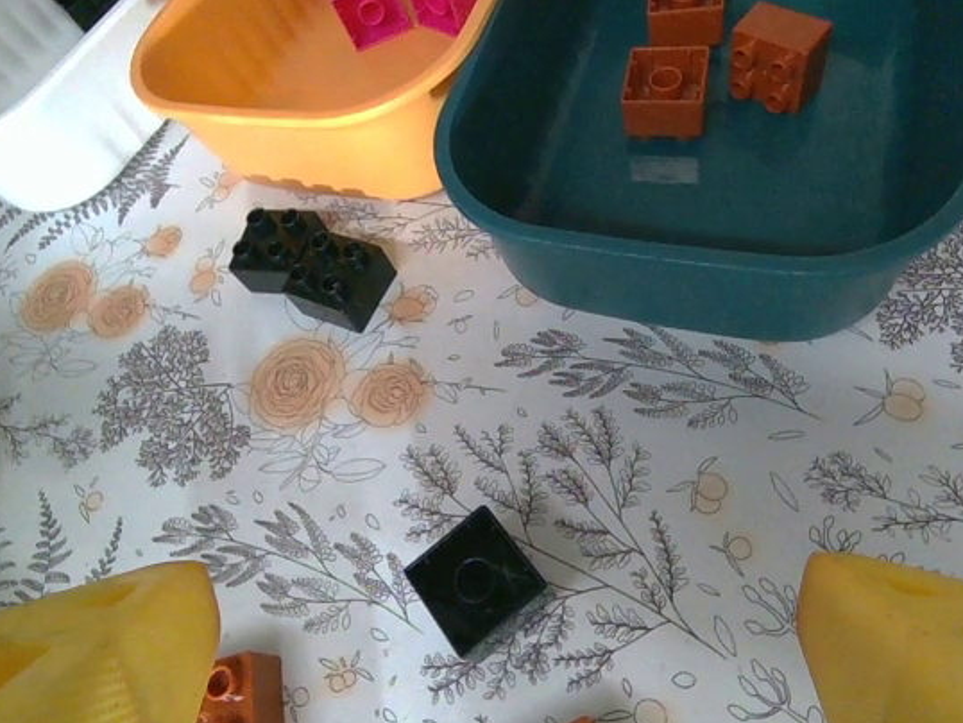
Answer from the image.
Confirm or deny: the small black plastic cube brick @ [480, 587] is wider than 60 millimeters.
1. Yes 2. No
2. No
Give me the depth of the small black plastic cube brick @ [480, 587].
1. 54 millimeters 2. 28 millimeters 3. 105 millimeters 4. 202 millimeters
4. 202 millimeters
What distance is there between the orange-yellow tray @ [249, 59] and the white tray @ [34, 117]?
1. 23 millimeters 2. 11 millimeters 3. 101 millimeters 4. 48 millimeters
3. 101 millimeters
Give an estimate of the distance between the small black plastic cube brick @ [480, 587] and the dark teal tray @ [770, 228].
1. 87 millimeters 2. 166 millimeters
2. 166 millimeters
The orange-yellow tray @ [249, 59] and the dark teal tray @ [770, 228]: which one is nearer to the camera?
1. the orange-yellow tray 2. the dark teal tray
2. the dark teal tray
